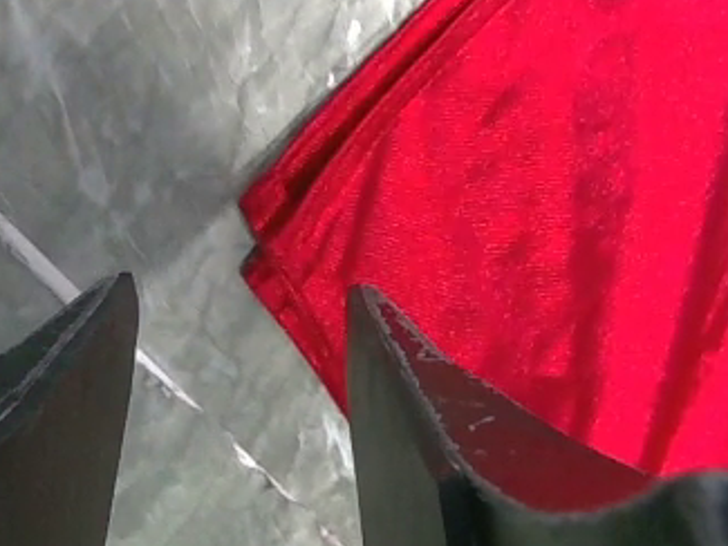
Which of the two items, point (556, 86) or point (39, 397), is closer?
point (39, 397)

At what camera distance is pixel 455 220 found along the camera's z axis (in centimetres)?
21.7

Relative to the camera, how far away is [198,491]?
190 millimetres

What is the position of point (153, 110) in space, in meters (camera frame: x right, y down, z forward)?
(-0.039, -0.030, 0.157)

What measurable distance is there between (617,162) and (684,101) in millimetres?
35

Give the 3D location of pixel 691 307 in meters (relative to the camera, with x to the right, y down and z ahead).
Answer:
(0.107, 0.011, 0.304)

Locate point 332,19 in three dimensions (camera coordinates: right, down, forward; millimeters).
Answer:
(-7, -53, 178)

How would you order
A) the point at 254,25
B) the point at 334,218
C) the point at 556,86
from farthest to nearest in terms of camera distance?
the point at 556,86 → the point at 334,218 → the point at 254,25

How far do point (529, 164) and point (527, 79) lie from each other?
22 mm

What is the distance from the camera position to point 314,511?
21.6cm

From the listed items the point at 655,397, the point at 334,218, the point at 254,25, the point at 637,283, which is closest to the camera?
the point at 254,25

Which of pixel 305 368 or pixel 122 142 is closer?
pixel 122 142

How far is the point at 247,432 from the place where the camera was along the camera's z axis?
0.194m

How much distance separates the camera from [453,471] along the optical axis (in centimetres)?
7.4

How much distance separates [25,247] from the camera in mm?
148

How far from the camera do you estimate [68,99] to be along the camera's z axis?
145 millimetres

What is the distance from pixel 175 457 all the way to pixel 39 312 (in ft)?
0.154

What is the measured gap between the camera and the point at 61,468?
99mm

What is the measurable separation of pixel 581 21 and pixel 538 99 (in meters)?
0.024

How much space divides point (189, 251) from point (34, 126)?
0.134ft

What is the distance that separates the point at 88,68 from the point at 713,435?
0.267 m

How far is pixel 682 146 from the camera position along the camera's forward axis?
0.903 ft

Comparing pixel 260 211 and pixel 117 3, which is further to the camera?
pixel 260 211
